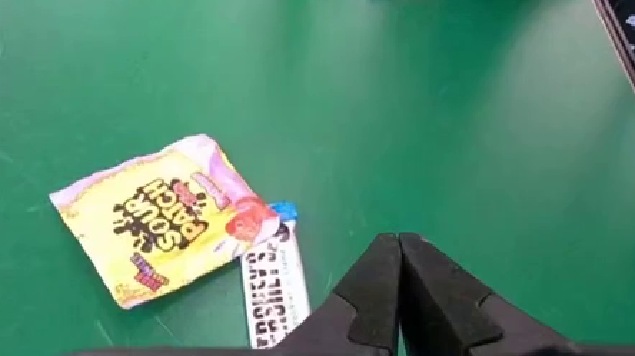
**Question:** Find the true width of the yellow candy packet at (163, 215). No need to be exact. Say it as you would aloud.
**Answer:** eight centimetres

